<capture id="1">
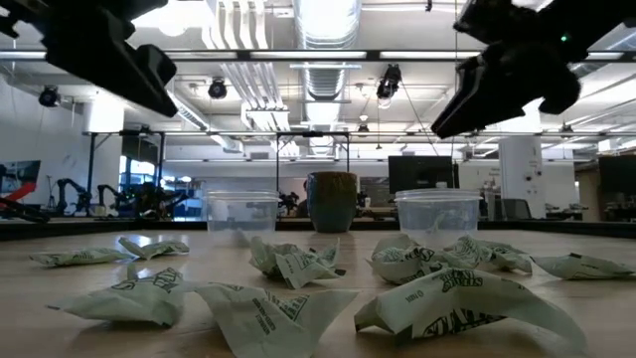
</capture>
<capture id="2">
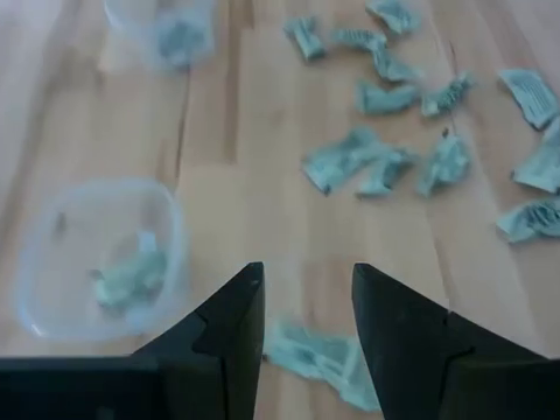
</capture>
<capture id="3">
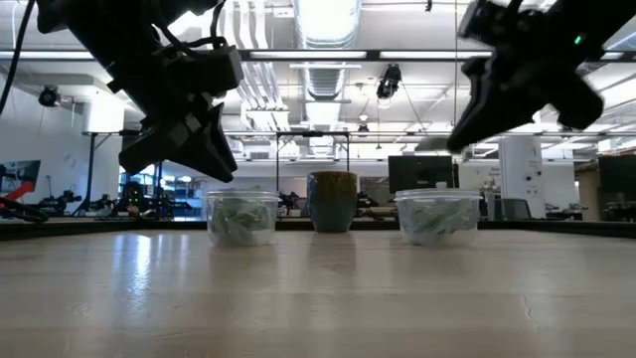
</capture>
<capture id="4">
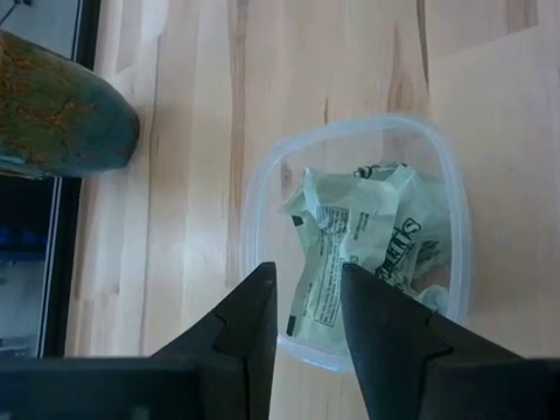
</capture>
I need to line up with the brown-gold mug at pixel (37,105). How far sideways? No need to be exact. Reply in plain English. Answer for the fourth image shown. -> Looks like 17 centimeters to the left.
